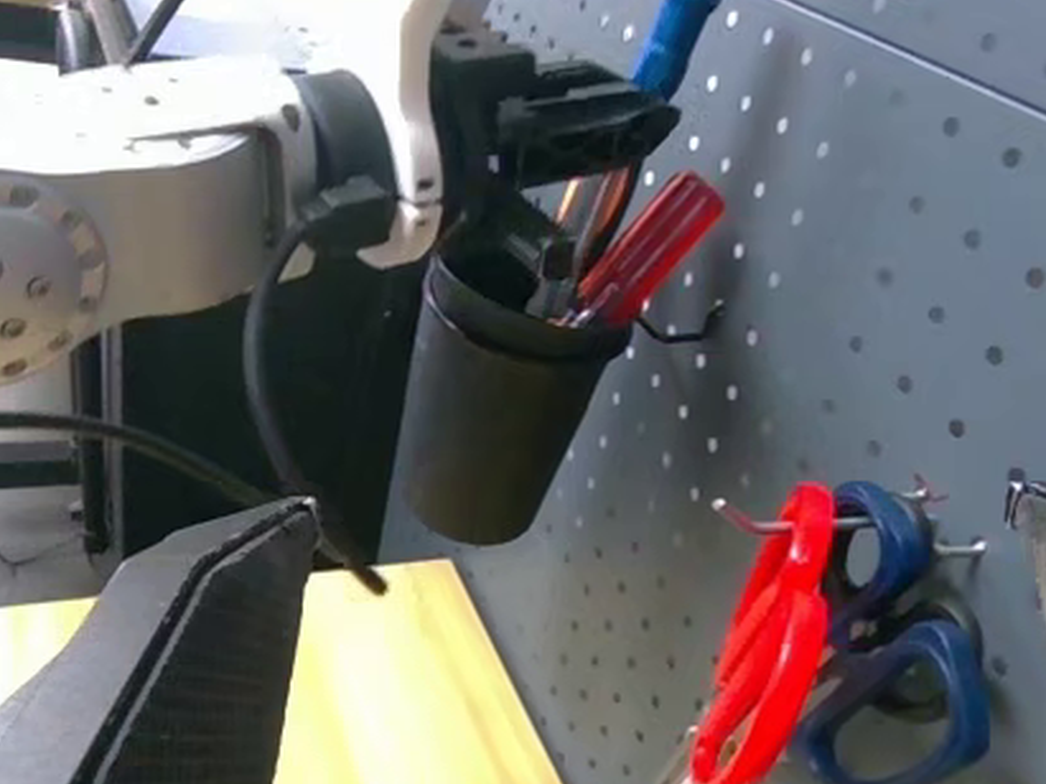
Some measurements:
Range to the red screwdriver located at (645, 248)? 368 millimeters
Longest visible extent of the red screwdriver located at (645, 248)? 64 millimeters
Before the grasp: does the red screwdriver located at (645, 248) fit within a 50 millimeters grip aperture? yes
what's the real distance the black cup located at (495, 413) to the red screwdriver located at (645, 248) 83 millimeters
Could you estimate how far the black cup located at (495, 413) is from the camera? 377 millimeters
